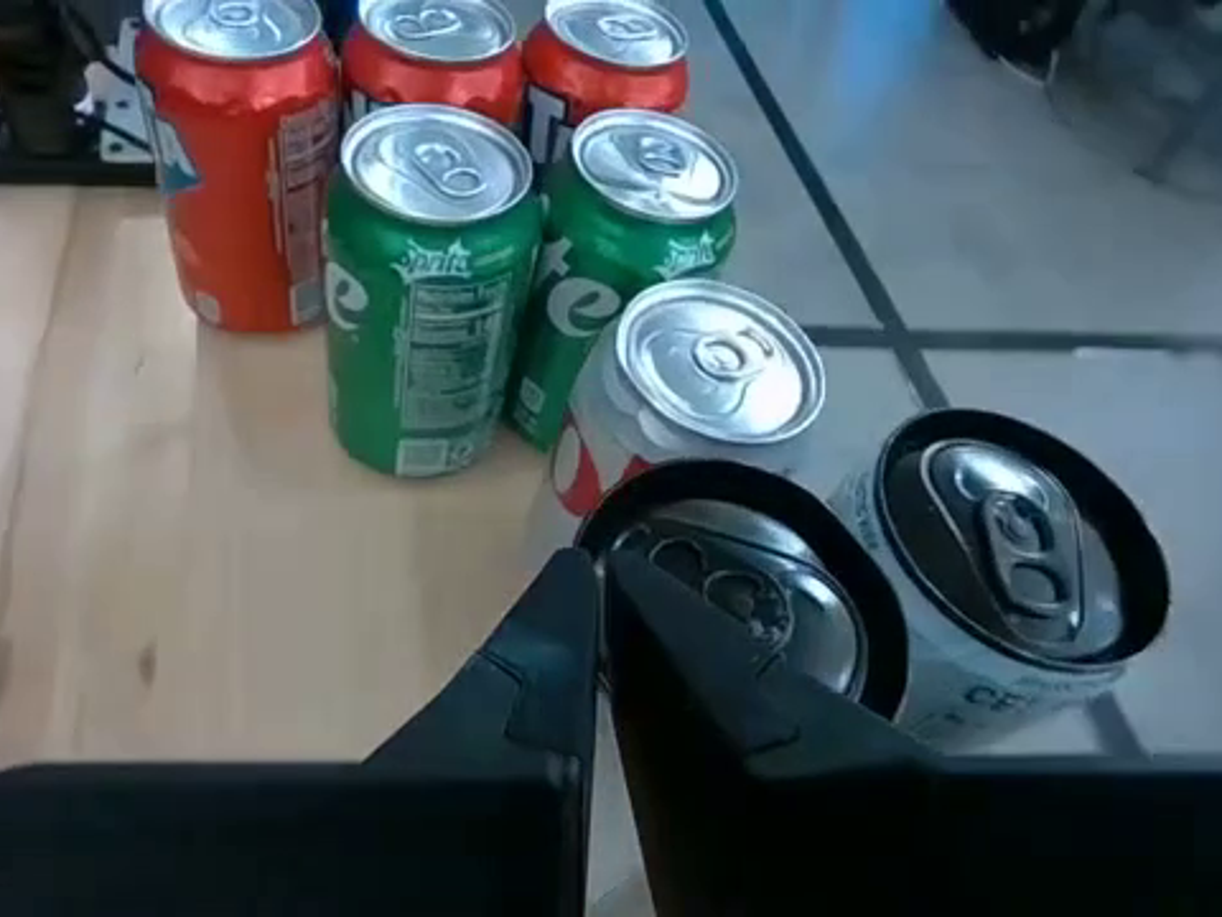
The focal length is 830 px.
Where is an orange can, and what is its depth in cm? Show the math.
Pixel: (431, 52)
Edge pixels: (344, 63), (520, 63)
Size in the image = 520 - 344 = 176 px
True size: about 5.9 cm
Distance = focal length * true size / size in the image = 830 * 5.9 / 176 = 27.8 cm
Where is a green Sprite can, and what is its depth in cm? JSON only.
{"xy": [431, 207], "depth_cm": 22.3}
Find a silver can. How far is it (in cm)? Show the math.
Pixel: (1009, 538)
Edge pixels: (959, 411), (1054, 712)
Size in the image = sqrt((1054 - 959)^2 + (712 - 411)^2) = 316 px
True size: about 5.7 cm
Distance = focal length * true size / size in the image = 830 * 5.7 / 316 = 15.0 cm
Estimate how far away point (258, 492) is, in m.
0.298
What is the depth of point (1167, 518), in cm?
173.1
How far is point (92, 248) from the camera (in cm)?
55.3
